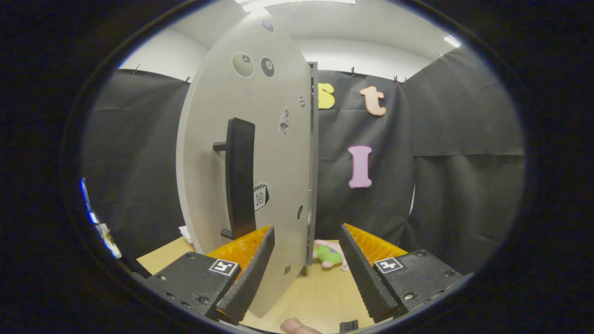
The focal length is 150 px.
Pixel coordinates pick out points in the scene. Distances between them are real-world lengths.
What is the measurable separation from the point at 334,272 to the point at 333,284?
3.27 inches

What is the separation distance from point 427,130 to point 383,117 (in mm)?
340

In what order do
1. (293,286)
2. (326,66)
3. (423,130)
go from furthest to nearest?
(326,66) → (423,130) → (293,286)

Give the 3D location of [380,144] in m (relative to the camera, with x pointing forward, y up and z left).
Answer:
(0.902, 0.178, -0.555)

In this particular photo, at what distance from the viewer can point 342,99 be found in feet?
3.085

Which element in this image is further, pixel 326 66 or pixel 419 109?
pixel 326 66

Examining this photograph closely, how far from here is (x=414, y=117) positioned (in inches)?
31.97

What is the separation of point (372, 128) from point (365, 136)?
9.2 centimetres

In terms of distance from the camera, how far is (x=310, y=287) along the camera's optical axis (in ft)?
1.376

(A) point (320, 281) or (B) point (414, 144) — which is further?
(B) point (414, 144)

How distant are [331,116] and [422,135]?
65.3 centimetres

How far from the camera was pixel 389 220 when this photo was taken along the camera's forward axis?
0.888 meters

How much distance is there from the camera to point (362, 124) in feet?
3.021

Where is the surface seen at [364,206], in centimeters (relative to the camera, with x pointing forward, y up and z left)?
(91.8, -30.3, -45.3)

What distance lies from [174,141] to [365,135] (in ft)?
4.783

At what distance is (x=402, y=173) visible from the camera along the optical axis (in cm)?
86.8

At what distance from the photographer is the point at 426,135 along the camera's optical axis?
2.318 feet

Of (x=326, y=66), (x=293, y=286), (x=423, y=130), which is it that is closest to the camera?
(x=293, y=286)

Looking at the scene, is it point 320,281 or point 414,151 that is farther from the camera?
point 414,151

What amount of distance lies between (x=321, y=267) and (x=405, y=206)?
76.0 centimetres

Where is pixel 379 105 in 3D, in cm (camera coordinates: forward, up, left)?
(90.6, 52.0, -58.8)

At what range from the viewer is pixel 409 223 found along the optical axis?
811 millimetres

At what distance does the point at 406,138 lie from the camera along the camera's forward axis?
86.5 centimetres
